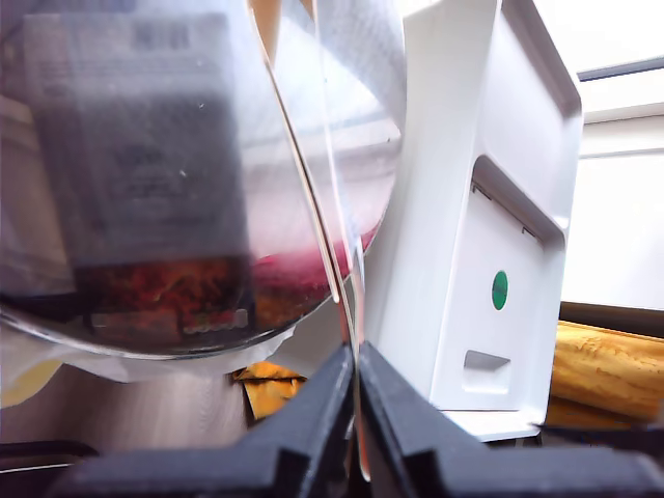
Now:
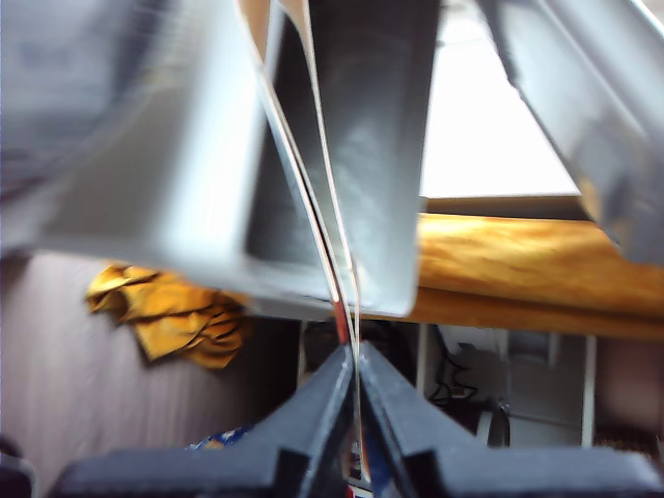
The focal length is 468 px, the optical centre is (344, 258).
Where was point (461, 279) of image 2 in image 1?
[575, 387]
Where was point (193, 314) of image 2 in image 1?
[293, 381]
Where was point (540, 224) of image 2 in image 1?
[658, 344]
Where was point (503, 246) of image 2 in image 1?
[621, 361]
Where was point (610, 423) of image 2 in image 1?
out of view
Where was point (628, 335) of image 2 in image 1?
out of view
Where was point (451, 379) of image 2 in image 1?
hidden
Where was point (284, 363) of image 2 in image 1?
hidden
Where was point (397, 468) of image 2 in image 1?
on the gripper
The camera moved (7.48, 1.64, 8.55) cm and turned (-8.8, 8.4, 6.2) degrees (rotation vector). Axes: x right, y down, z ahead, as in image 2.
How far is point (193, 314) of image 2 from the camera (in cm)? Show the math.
Match in image 1: (293, 381)
Lens distortion: small
Corrected for the turn = (293, 381) rotated by (8.8, -8.4, -6.2) degrees = (234, 317)
Disparity in x = 234 - 193 = 41 px
Pixels from centre = 234 - 344 = -110 px
Depth = (focal length * move right - pixels from centre * move ahead) / disparity = (468 * 7.48 - (-110) * 8.55) / 41 = (3500.64 - (-940.5)) / 41 = 4441.14 / 41 = 108.3 cm
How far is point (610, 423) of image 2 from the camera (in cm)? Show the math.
Match in image 1: out of view, so can't triangulate
Depth ≈ 111.3 cm
